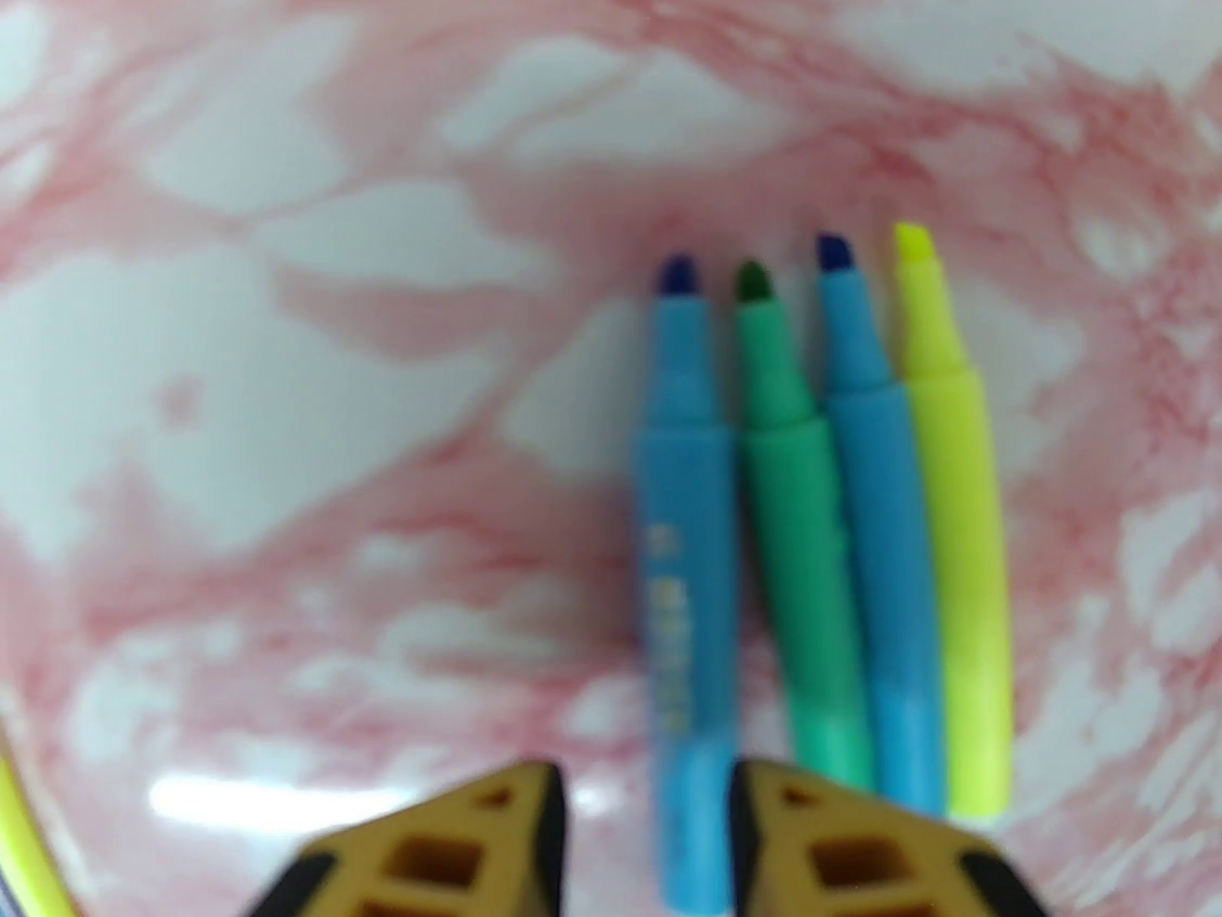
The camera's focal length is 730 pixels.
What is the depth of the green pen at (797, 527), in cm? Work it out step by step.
True size ≈ 1.4 cm
Edges: (755, 534), (843, 520)
Apparent size = √((843 - 755)² + (534 - 520)²) = 89 px
Depth = focal length × true size / apparent size = 730 × 1.4 / 89 = 11.5 cm
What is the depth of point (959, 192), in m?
0.122
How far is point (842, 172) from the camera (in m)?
0.118
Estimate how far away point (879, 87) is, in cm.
11.7
